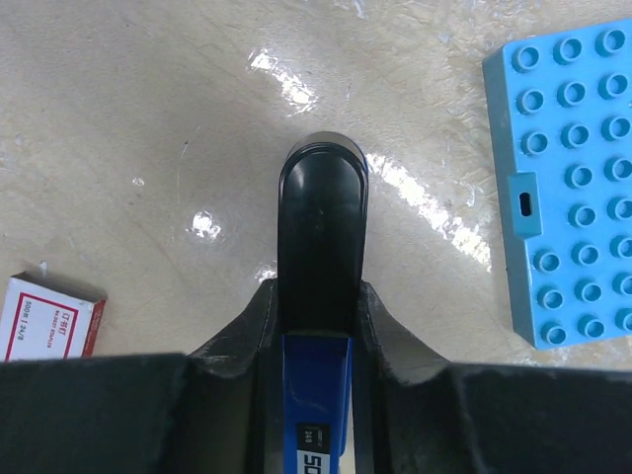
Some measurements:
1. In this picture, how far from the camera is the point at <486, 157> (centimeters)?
17.1 centimeters.
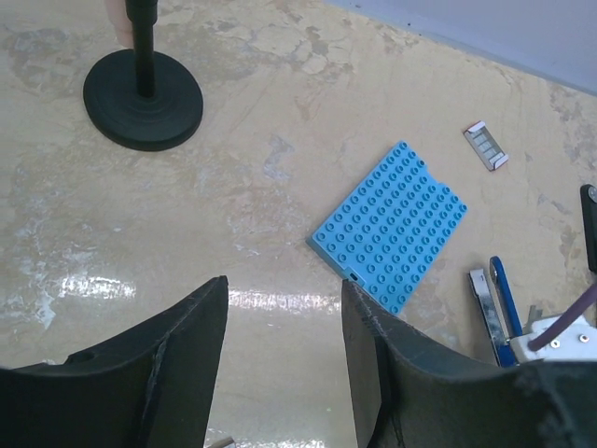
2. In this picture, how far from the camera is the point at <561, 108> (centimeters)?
65.1 centimeters.
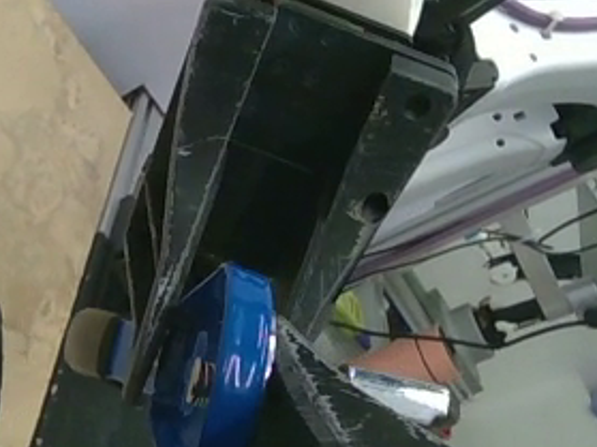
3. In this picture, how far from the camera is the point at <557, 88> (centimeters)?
50.3 centimeters.
